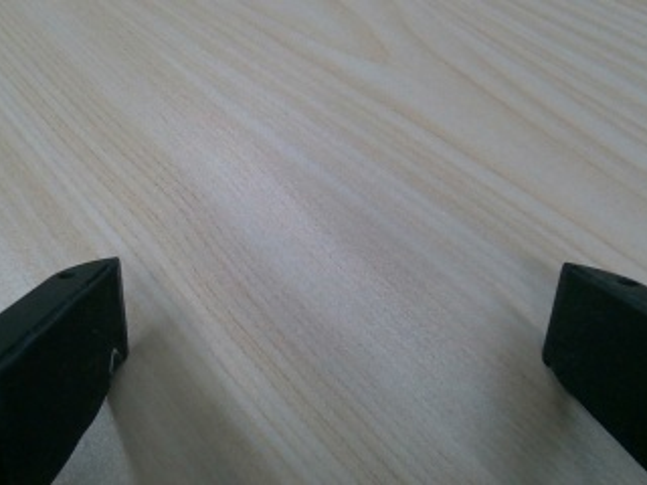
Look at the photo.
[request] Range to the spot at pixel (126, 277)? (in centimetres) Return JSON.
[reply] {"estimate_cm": 10}
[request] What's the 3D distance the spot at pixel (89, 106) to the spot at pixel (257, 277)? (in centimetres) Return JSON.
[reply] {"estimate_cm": 8}
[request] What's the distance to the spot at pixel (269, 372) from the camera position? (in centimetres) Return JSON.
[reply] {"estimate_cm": 10}
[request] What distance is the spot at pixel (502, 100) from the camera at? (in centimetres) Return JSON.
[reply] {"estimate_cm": 14}
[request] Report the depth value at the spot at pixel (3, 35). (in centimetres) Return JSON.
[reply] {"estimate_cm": 14}
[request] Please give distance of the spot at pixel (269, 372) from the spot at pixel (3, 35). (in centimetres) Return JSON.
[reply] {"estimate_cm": 15}
